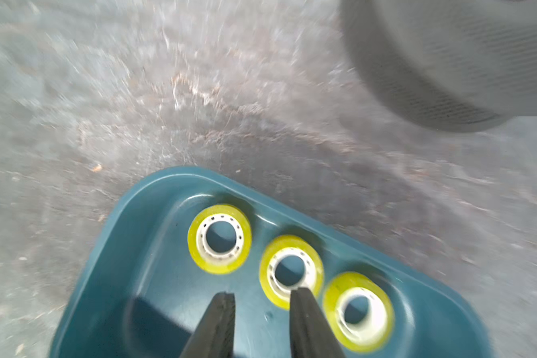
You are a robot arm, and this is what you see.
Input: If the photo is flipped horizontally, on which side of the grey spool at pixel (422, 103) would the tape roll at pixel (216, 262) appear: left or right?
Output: Right
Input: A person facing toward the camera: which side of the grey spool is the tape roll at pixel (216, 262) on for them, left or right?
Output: Right
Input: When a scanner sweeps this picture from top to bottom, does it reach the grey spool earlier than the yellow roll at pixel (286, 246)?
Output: Yes
